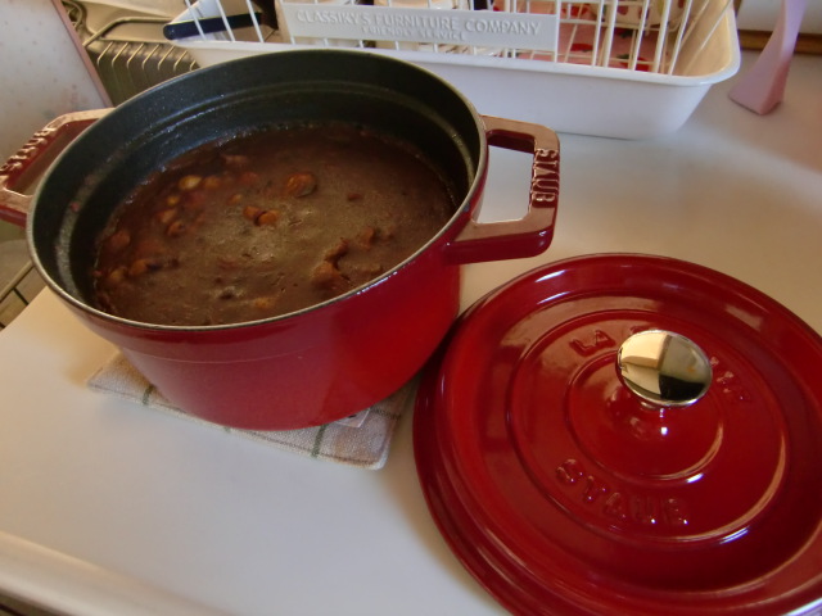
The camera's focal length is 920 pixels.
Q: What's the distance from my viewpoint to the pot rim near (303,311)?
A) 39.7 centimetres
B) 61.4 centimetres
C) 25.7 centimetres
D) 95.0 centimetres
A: A) 39.7 centimetres
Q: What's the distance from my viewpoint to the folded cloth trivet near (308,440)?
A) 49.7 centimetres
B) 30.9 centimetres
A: A) 49.7 centimetres
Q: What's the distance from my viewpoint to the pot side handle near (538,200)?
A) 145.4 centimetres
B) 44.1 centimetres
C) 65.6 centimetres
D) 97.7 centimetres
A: B) 44.1 centimetres
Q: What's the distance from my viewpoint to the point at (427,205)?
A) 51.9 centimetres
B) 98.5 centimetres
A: A) 51.9 centimetres
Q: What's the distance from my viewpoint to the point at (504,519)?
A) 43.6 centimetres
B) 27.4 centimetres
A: A) 43.6 centimetres
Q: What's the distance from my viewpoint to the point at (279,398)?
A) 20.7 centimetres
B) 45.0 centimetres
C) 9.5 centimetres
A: B) 45.0 centimetres
